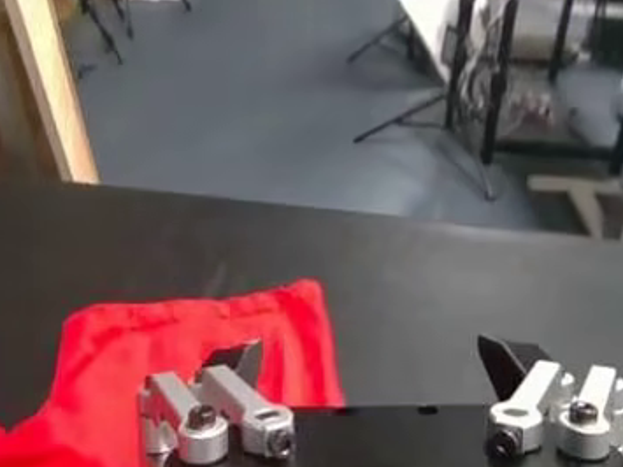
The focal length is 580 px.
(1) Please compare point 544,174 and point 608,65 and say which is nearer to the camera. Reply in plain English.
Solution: In this photo, of point 544,174 and point 608,65, the one closer to the camera is point 544,174.
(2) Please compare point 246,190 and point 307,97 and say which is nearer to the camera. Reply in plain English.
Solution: In this photo, of point 246,190 and point 307,97, the one closer to the camera is point 246,190.
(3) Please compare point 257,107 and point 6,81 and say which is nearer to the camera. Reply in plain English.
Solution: In this photo, of point 257,107 and point 6,81, the one closer to the camera is point 6,81.
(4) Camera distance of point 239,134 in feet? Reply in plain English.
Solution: Point 239,134 lies at roughly 7.8 feet from the camera.
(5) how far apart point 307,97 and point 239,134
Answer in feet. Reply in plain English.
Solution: Going straight from point 307,97 to point 239,134 covers 1.6 feet.
